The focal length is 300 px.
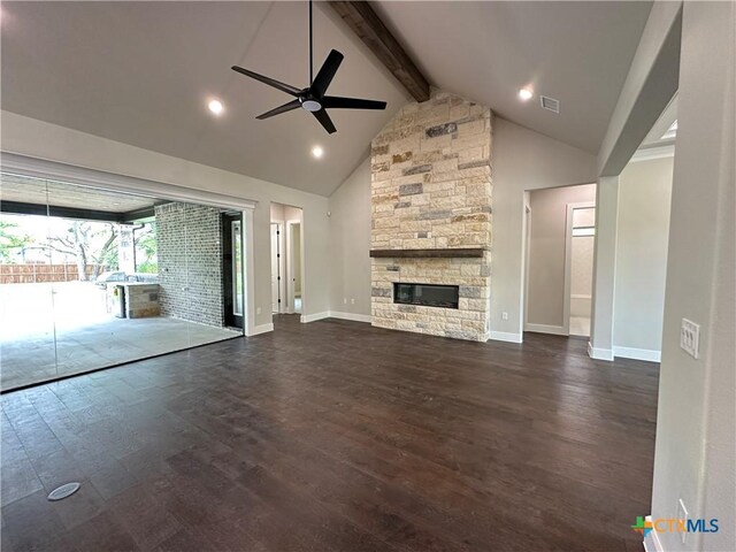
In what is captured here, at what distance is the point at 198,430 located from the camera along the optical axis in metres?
2.47

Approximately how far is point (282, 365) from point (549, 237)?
5176mm

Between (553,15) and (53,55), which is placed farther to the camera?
(53,55)

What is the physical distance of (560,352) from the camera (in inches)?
177

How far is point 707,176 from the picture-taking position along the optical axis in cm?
105

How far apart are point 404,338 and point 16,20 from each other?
5.66 metres

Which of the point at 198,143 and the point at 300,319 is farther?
the point at 300,319

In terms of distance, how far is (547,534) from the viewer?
60.1 inches

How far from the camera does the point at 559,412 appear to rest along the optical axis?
2.75 metres

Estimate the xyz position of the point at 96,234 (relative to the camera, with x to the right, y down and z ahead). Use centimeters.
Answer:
(-376, -58, 412)

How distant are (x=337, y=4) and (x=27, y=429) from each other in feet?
16.4

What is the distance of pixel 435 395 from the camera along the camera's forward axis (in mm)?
3105

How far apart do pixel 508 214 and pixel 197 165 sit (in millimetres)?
5133

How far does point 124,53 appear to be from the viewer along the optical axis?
304 cm

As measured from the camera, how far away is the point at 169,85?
3.49 m

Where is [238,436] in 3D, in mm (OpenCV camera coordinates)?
(-1037, 1286, 2391)

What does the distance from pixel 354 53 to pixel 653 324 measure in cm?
559

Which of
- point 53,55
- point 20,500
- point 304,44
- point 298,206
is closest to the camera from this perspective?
point 20,500

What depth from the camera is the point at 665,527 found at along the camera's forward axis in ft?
4.28

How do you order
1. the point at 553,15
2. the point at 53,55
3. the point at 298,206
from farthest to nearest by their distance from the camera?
1. the point at 298,206
2. the point at 53,55
3. the point at 553,15

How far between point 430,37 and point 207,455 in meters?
4.87

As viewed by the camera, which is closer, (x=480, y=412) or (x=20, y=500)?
(x=20, y=500)

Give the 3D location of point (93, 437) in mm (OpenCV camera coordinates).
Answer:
(-2190, 1290, 2381)
